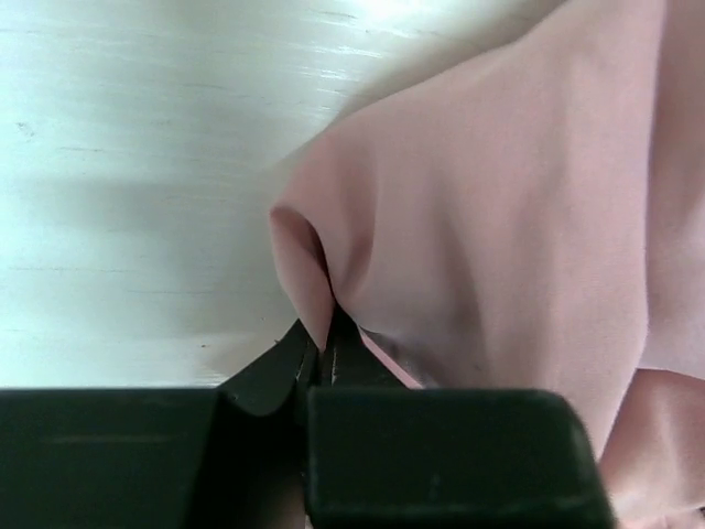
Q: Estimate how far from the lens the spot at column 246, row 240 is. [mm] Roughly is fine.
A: 122 millimetres
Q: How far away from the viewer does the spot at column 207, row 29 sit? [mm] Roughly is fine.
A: 82 millimetres
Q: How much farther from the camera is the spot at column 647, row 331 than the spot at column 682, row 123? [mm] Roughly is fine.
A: 28 millimetres
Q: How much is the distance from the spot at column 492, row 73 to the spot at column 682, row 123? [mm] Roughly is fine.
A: 49 millimetres
